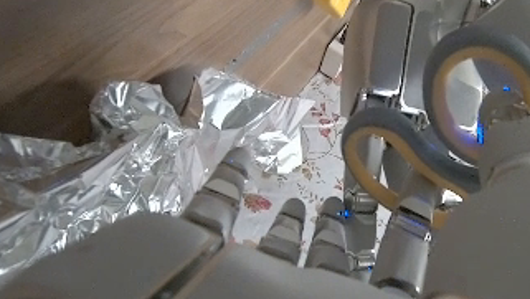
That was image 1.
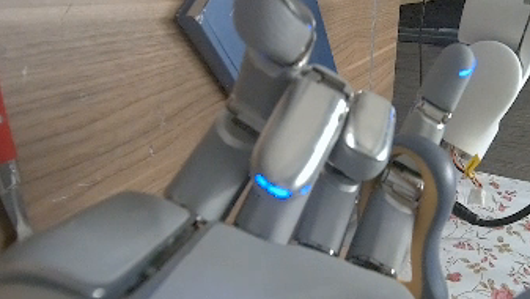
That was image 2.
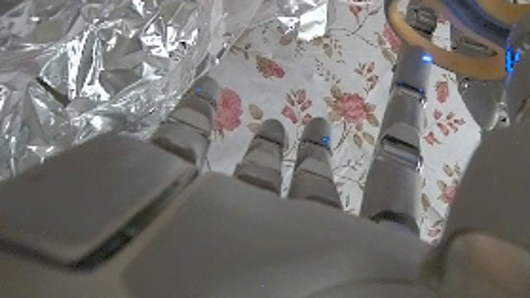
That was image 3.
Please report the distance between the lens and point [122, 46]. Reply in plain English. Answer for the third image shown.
I'd say 0.353 m.
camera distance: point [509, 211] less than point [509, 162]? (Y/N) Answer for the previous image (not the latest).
Y
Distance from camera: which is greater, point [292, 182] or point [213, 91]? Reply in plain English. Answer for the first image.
Point [292, 182] sits farther back.
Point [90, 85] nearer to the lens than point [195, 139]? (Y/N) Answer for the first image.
Y
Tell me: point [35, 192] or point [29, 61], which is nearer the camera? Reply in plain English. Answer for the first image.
Closer: point [35, 192]
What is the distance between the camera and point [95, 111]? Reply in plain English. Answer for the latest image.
The depth is 0.370 m.
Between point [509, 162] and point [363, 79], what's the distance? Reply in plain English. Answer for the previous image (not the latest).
Estimated: 1.590 m.
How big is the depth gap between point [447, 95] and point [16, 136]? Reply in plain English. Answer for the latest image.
0.421 m behind.
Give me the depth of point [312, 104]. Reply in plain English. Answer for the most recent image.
0.693 m or so.
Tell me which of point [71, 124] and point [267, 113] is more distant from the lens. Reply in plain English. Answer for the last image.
Farther: point [267, 113]
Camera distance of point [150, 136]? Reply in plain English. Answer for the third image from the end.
0.271 m from the camera.
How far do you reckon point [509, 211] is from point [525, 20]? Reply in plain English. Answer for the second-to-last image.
It comes to 0.895 m.
